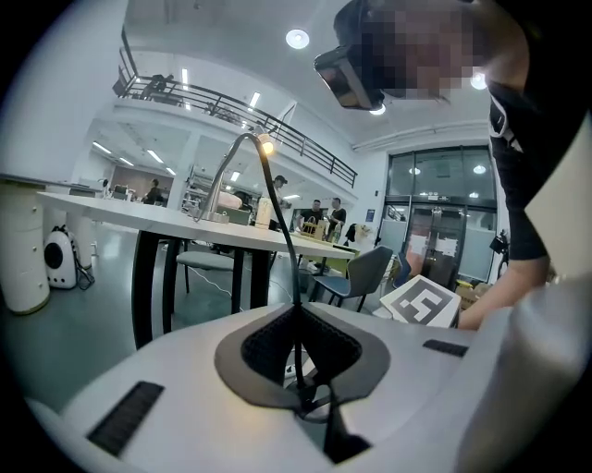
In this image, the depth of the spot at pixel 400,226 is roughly 3.790 meters.
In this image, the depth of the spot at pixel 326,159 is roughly 4.333 meters.
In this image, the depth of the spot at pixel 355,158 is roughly 5.110 meters.
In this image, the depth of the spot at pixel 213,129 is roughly 2.306 meters.
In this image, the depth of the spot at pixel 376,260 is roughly 0.865 meters.
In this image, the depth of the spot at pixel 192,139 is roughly 2.149 meters.
